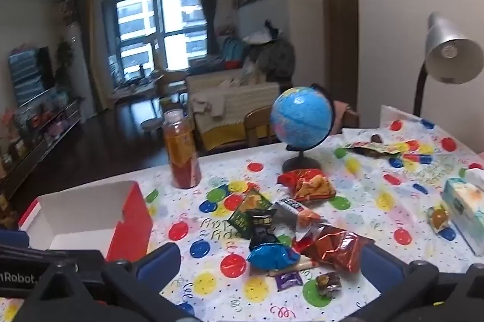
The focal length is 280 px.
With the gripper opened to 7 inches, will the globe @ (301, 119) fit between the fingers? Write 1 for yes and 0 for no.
1
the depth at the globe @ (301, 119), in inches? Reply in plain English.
The globe @ (301, 119) has a depth from the camera of 21.8 inches.
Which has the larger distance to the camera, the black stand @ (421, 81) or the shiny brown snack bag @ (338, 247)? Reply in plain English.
Of the black stand @ (421, 81) and the shiny brown snack bag @ (338, 247), the one farther from the camera is the black stand.
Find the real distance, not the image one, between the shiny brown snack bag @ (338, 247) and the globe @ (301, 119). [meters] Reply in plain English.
Going straight from the shiny brown snack bag @ (338, 247) to the globe @ (301, 119) covers 0.271 meters.
